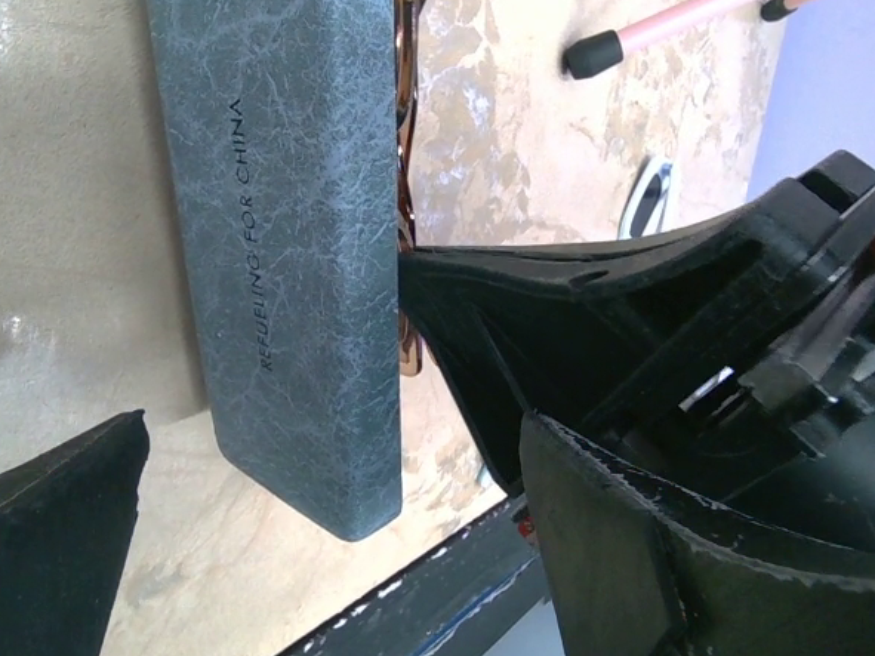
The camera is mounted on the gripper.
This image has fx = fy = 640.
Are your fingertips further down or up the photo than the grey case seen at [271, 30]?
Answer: down
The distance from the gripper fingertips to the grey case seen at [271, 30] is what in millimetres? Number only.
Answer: 85
